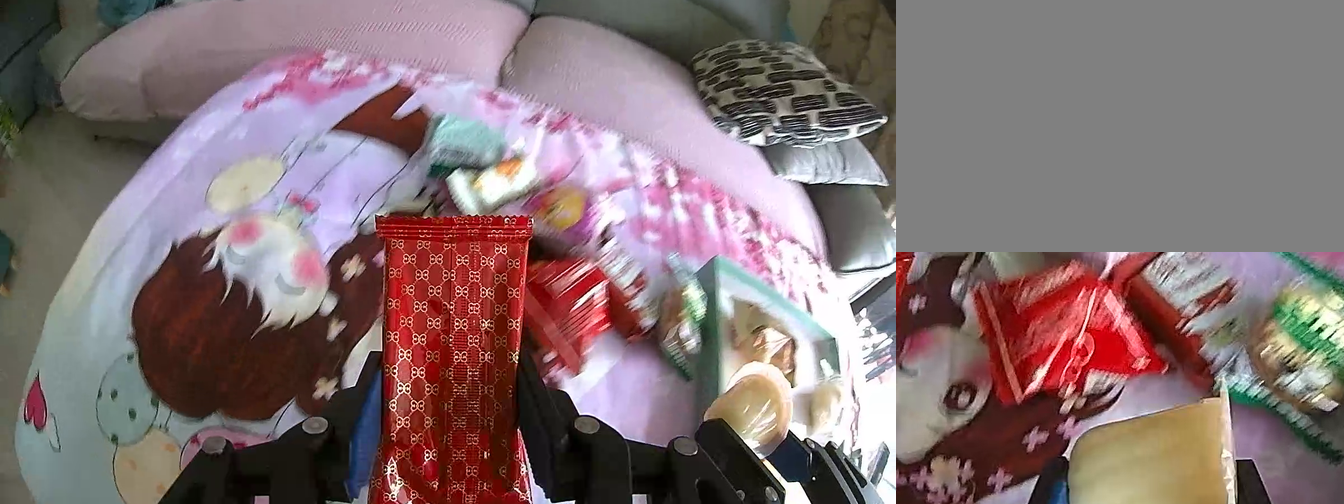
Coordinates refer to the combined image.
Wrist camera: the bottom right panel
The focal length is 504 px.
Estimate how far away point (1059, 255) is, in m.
0.238
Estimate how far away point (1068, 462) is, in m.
0.115
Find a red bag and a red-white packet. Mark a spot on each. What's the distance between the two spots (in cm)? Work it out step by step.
Red bag: pixel (1066, 343), depth ≈ 19.6 cm
Red-white packet: pixel (1184, 295), depth ≈ 22.5 cm
Offset across the image ≈ 5.3 cm
Depth offset = 22.5 - 19.6 = 2.9 cm
Distance = √(offset across the image² + depth offset²) = √(5.3² + 2.9²) = 6.0 cm
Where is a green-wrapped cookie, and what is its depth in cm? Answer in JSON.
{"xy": [1307, 348], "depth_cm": 19.1}
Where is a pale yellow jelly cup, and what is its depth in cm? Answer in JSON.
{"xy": [1156, 479], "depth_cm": 10.4}
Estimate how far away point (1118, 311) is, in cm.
21.4
